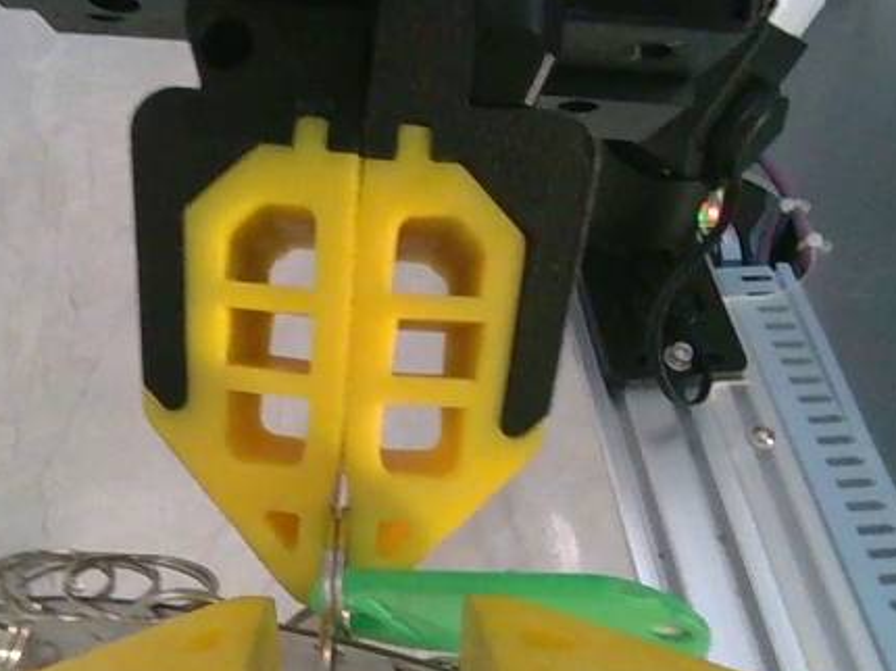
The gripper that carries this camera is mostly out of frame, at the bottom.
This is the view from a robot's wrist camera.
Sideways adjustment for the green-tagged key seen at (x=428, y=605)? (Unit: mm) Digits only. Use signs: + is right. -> 7
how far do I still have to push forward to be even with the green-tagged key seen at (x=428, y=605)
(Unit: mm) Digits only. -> 6
